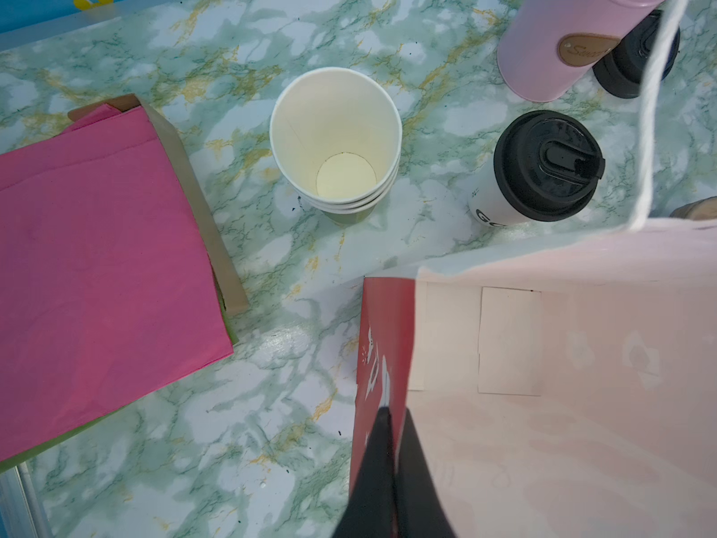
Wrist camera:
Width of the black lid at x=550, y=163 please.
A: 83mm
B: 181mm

A: 83mm

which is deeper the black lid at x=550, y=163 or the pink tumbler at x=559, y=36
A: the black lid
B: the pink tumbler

B: the pink tumbler

